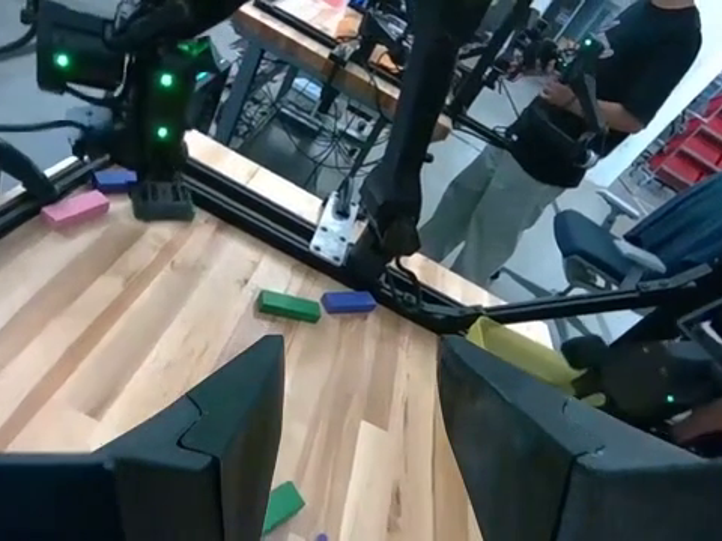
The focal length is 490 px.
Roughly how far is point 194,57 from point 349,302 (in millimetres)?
338

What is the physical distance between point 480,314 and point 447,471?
228 millimetres

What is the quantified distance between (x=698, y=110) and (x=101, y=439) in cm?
568.1

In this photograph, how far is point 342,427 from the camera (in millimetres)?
498

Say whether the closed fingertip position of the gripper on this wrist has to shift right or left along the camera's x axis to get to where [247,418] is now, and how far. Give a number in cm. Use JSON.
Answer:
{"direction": "left", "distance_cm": 1.8}

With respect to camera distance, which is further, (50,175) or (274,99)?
(274,99)

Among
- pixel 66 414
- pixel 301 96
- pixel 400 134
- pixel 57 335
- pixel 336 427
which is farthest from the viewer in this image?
pixel 301 96

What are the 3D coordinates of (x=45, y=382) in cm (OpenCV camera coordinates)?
(-25.8, 9.2, 37.6)

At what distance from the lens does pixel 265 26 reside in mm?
1482

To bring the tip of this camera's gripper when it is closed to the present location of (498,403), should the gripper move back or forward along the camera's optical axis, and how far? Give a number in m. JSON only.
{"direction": "back", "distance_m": 0.030}

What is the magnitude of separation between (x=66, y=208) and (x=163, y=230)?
4.26 inches

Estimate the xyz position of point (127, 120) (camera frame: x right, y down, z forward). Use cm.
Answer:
(-22.0, -14.1, 44.1)

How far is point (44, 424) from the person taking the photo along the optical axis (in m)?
0.35

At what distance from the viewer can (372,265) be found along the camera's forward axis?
661 mm

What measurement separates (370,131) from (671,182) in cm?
370.4

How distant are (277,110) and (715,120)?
13.937 ft

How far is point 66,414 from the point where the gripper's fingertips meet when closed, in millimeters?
362

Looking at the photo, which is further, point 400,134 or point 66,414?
point 400,134

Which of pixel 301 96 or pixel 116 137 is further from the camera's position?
pixel 301 96

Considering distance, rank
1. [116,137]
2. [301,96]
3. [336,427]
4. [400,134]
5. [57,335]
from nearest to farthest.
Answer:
[57,335]
[116,137]
[336,427]
[400,134]
[301,96]

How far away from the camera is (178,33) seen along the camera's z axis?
0.39 meters

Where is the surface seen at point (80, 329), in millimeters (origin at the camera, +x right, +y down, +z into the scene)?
(-258, 55, 426)

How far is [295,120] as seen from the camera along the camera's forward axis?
2616mm

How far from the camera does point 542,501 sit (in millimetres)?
69

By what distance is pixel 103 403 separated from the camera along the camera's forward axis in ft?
1.27

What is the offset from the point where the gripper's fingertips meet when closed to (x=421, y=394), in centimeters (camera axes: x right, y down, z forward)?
(7.1, 13.0, 48.4)

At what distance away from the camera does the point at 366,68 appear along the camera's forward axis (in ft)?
5.17
